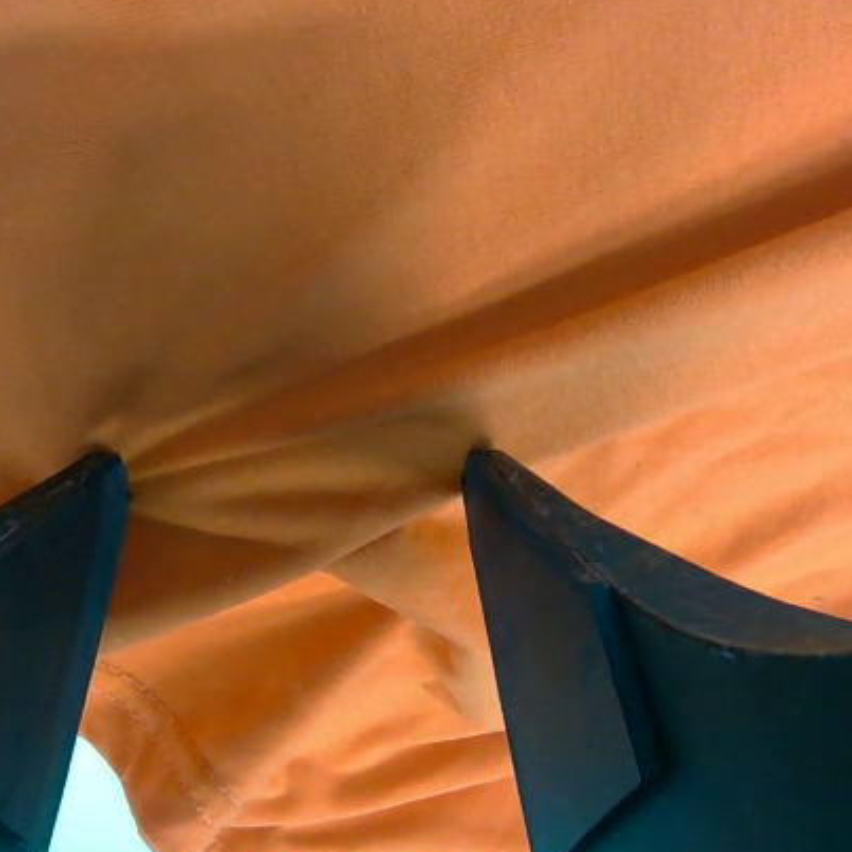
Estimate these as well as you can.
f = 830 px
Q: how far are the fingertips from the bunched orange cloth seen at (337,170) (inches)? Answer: 2.2 inches in a straight line.
